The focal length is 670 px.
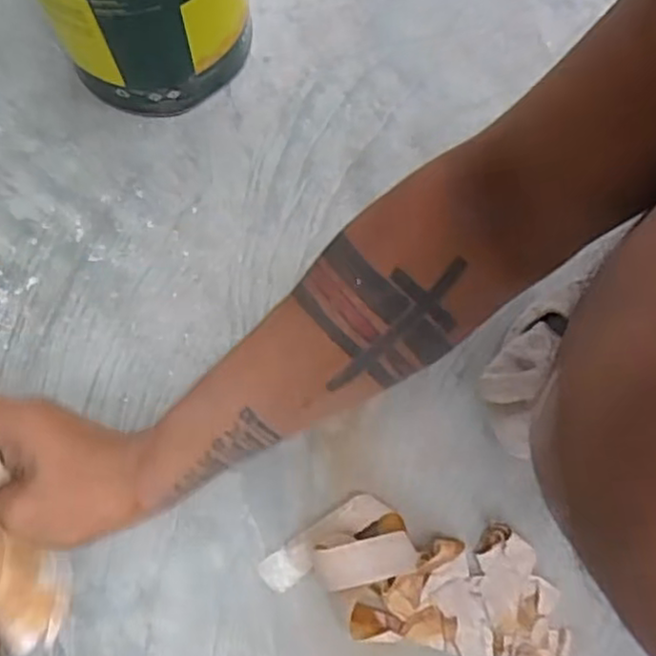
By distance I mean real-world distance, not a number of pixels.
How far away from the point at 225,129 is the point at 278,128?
4.6 cm

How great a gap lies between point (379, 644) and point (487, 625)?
0.075 metres

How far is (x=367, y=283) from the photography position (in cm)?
37.1

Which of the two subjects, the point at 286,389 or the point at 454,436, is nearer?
the point at 286,389

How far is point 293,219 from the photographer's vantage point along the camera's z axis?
21.49 inches

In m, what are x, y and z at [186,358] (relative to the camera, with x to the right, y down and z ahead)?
(-0.113, 0.023, 0.527)

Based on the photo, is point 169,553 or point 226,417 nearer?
point 226,417

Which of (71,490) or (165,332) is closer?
(71,490)

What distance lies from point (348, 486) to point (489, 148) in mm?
281

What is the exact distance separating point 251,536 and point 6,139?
1.242 feet

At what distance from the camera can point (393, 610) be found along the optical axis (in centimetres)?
50.9

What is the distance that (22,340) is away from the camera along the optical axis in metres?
0.517

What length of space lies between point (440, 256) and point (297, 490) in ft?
0.762

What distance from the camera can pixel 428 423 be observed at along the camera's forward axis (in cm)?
53.3

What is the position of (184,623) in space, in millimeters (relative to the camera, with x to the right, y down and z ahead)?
(-105, 205, 506)

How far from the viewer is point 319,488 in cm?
52.2

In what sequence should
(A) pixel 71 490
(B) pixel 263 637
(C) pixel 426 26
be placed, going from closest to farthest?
1. (A) pixel 71 490
2. (B) pixel 263 637
3. (C) pixel 426 26

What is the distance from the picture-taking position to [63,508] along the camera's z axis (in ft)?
1.199

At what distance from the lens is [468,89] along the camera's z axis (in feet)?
1.884

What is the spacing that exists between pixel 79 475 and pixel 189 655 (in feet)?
0.660

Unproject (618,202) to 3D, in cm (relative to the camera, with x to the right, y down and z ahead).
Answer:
(13.1, -5.9, 32.1)

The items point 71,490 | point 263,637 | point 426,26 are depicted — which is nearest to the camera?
point 71,490

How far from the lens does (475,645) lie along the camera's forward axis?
51.3 cm
